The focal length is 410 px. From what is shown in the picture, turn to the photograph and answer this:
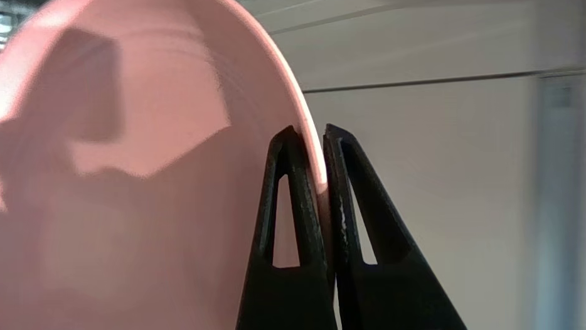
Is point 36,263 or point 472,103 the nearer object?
point 36,263

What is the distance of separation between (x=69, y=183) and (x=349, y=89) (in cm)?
28.7

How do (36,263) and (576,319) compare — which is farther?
(576,319)

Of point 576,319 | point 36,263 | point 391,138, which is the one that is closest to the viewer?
point 36,263

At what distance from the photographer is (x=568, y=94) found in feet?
0.922

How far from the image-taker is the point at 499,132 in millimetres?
322

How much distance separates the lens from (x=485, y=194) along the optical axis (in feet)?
1.080

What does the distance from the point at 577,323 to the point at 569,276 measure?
31 mm

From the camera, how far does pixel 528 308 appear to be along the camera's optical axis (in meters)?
0.310

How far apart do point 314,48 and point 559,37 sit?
225 millimetres

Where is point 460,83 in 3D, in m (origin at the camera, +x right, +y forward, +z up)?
(0.139, 0.341, 0.069)

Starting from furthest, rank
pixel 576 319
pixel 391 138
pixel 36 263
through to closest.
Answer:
pixel 391 138 → pixel 576 319 → pixel 36 263

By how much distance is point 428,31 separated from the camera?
0.359m

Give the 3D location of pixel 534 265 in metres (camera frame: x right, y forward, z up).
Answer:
(0.181, 0.306, -0.075)

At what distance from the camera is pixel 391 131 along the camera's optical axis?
382 millimetres

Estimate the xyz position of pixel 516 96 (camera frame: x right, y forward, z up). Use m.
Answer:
(0.171, 0.313, 0.053)

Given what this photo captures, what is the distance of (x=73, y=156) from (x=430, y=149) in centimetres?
28.1

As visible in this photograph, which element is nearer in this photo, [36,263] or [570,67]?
[36,263]

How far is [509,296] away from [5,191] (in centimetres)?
34.5

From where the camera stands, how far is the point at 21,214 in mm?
196

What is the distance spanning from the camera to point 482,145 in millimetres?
330

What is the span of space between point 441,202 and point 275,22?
0.819ft

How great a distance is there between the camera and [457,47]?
343 millimetres
